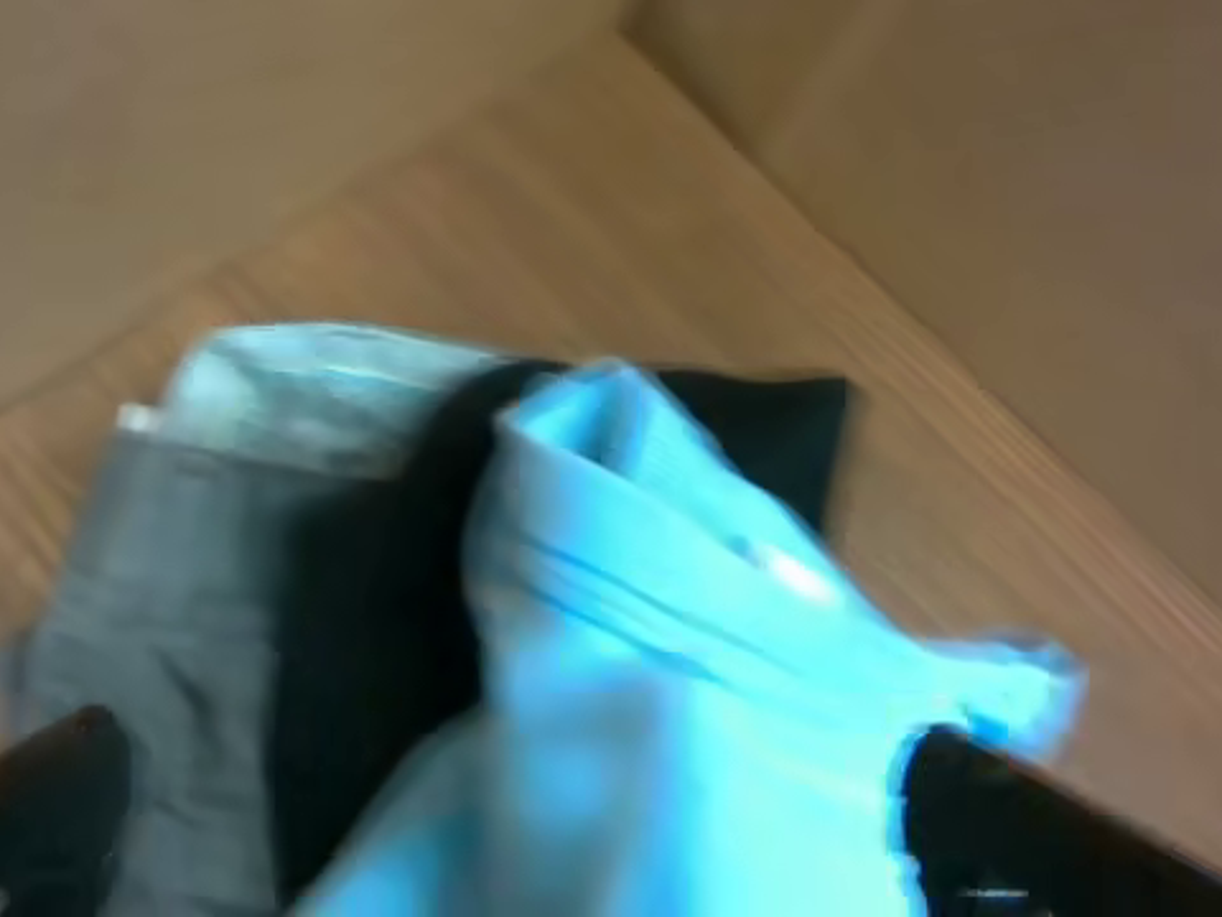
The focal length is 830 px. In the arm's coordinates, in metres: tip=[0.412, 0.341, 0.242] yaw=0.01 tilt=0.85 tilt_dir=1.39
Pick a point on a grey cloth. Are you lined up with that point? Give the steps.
Grey cloth: pixel (176, 625)
Spot straight below the gripper: (382, 772)
Gap right in the image ≈ -0.063 m
Gap up in the image ≈ 0.035 m
Image right, in the arm's axes = (cos(yaw), sin(yaw)) = (cos(0.01), sin(0.01)) = (1.000, 0.010)
Image up, in the arm's axes = (-sin(yaw), cos(yaw)) = (-0.010, 1.000)
Move = gap right · image right + gap up · image up = -0.063 · (1.000, 0.010) + 0.035 · (-0.010, 1.000) = (-0.063, 0.034) m
Target = tip + move = (0.412, 0.341) + (-0.063, 0.034) = (0.349, 0.375) m
Distance to move = √((-0.063)² + 0.034²) = 0.072 m
Lined up (within 0.02 m)? 0.072 ≥ 0.02, so no
